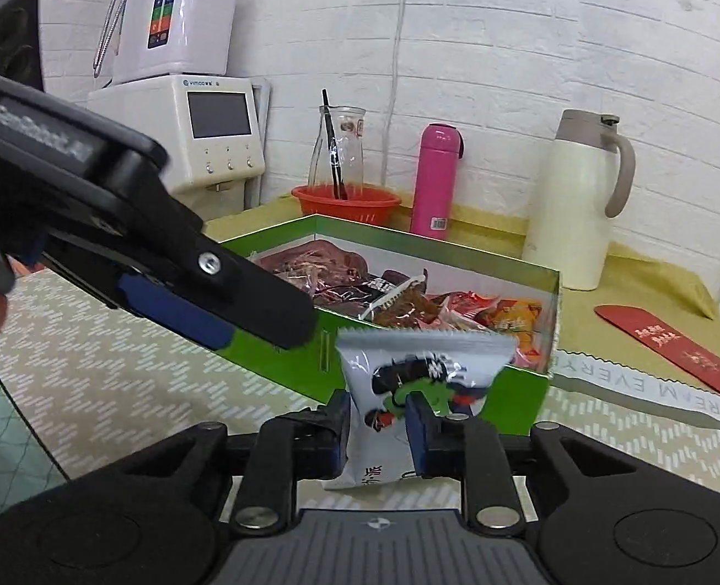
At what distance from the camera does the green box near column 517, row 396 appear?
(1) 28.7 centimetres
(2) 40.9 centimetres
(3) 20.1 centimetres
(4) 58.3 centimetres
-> (3) 20.1 centimetres
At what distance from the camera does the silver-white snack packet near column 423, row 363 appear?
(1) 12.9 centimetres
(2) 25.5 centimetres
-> (1) 12.9 centimetres
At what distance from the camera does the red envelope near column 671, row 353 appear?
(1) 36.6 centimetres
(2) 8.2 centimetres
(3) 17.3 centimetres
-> (1) 36.6 centimetres
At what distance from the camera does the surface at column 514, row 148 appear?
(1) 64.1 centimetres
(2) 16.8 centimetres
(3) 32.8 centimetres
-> (1) 64.1 centimetres
